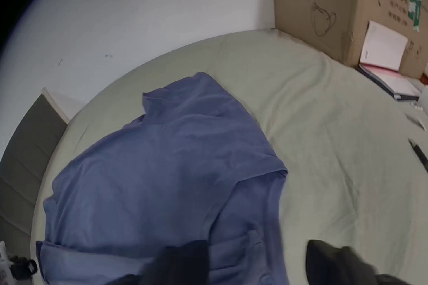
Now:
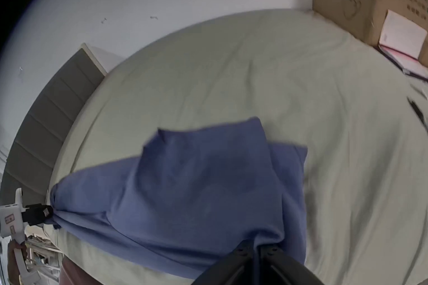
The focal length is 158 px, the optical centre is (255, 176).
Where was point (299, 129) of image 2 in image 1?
[300, 252]
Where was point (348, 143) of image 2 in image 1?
[360, 253]
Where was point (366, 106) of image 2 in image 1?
[376, 180]
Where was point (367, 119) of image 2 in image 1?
[378, 204]
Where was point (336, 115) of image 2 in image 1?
[344, 212]
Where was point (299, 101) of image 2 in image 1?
[294, 201]
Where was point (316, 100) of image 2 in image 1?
[316, 192]
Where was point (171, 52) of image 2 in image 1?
[124, 103]
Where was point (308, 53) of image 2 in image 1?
[289, 100]
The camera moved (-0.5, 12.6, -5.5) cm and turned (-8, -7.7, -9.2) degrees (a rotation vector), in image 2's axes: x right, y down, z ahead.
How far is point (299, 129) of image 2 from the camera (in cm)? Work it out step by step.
Match in image 1: (300, 252)
Lens distortion: too large to triangulate
Estimated depth ≈ 19.9 cm
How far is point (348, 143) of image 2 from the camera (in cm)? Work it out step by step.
Match in image 1: (360, 253)
Lens distortion: too large to triangulate
Estimated depth ≈ 18.3 cm
